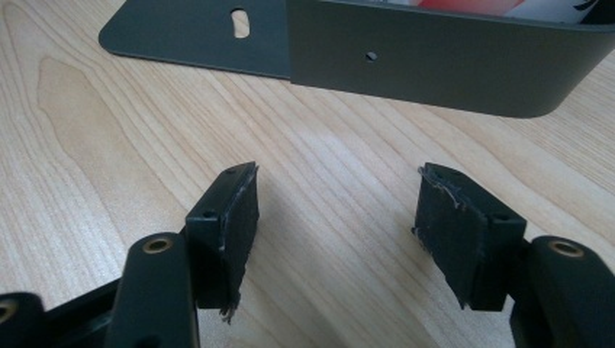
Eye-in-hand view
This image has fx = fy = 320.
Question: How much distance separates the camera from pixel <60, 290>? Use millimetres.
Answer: 98 millimetres

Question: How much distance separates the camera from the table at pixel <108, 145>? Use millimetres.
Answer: 125 millimetres

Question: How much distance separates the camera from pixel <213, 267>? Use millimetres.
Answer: 66 millimetres

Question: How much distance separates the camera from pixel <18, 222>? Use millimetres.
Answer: 109 millimetres

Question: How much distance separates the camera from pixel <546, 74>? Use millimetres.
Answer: 112 millimetres

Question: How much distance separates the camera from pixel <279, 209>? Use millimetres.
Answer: 111 millimetres

